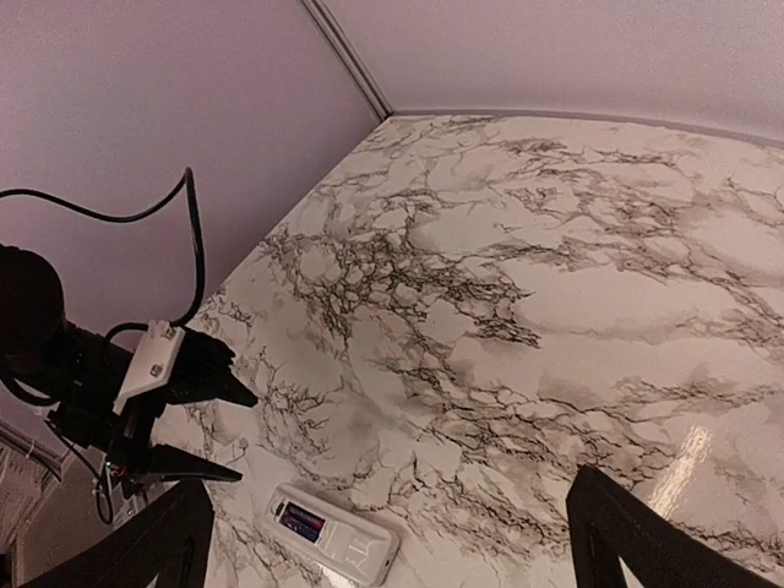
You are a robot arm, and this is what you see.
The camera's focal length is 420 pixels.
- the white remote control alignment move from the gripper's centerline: Left by 0.030 metres / down by 0.202 metres.
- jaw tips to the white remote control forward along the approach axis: 0.103 metres.
